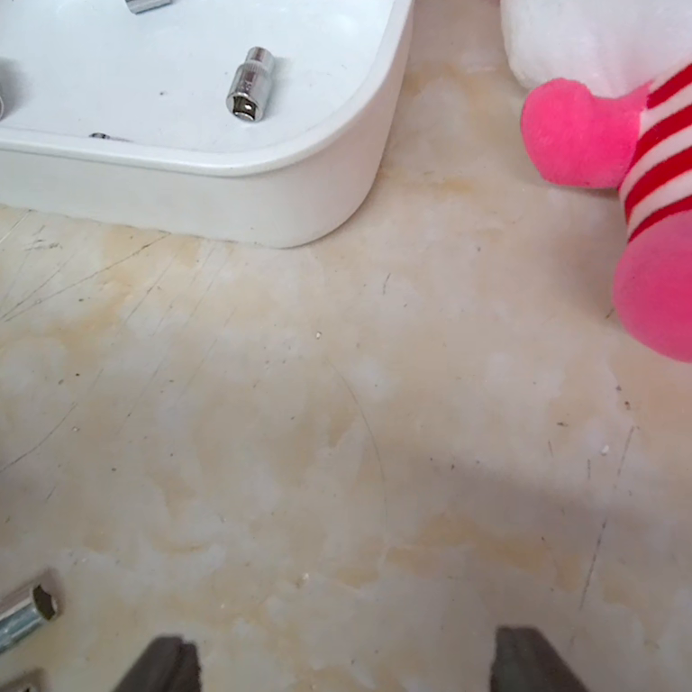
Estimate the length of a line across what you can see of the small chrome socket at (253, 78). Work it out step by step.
Physical size ≈ 3.3 cm
Edges: (241, 119), (263, 48)
Size in the image = √((263 - 241)² + (119 - 48)²) = 74 px
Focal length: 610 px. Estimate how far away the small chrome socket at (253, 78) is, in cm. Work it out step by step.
Distance = focal length · physical size / size in the image = 610 · 3.3 / 74 = 27.2 cm
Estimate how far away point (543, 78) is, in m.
0.223
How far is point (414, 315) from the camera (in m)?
0.230
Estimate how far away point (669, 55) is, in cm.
18.4
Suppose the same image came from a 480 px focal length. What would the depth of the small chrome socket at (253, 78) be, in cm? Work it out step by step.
Distance = focal length · physical size / size in the image = 480 · 3.3 / 74 = 21.4 cm
